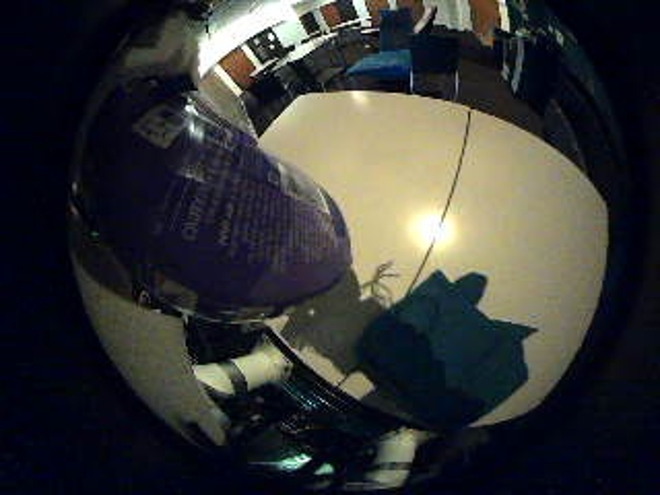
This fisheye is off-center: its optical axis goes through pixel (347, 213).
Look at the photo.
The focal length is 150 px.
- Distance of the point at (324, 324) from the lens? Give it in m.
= 0.266
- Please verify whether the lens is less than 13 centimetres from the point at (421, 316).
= no
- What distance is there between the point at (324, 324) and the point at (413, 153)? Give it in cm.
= 44.1
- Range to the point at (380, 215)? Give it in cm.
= 32.4
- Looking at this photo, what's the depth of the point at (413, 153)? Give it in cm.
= 36.0
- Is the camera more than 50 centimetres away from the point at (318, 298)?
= no
